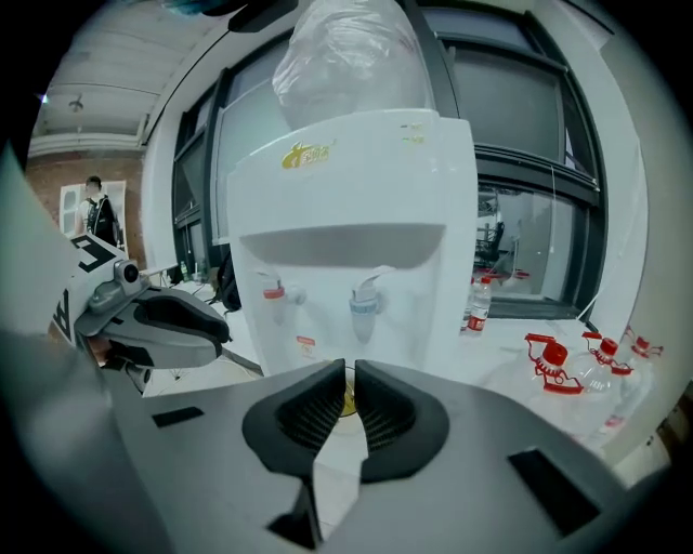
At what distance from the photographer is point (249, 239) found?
20.2 cm

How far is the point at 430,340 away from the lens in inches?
6.14

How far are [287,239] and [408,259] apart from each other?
0.150 m

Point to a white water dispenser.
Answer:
(348, 207)

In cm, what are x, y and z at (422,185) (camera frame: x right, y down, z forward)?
(5.9, -7.6, 11.6)

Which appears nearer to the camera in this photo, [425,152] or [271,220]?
[425,152]

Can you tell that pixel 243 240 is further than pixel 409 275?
Yes

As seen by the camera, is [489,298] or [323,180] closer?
[323,180]

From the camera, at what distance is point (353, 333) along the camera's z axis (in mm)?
218

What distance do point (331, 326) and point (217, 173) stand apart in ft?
5.733

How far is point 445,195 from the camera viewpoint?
112 mm

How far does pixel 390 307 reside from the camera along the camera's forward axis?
19.0 cm

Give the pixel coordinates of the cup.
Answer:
(348,403)

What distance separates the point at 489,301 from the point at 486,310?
3.6 centimetres

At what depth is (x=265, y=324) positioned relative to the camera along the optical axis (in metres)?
0.252

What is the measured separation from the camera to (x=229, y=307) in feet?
2.724

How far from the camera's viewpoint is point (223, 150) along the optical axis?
984mm

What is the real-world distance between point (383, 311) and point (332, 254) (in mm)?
92

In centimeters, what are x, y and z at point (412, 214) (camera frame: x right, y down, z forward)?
(5.2, -5.4, 12.6)
